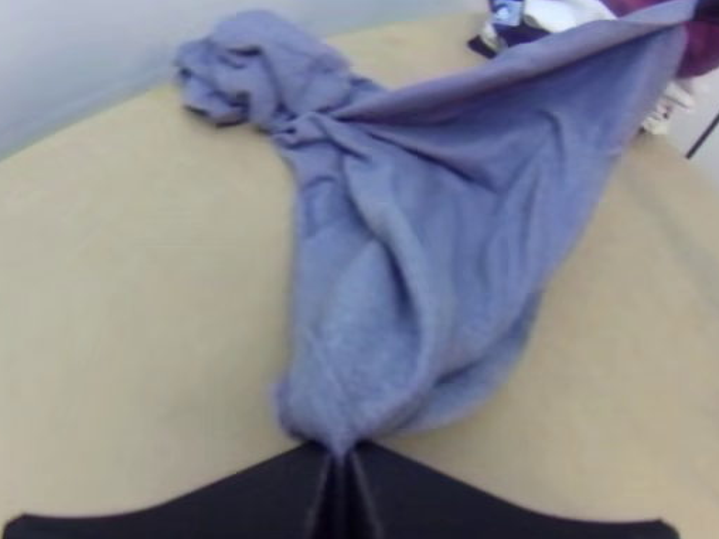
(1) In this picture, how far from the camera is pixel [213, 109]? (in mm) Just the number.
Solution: 427
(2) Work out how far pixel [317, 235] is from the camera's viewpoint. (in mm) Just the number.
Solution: 371
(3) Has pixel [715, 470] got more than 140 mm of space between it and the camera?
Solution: yes
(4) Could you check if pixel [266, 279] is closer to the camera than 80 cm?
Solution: yes
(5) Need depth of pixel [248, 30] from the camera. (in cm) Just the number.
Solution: 42.3
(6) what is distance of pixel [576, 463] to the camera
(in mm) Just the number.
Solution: 311
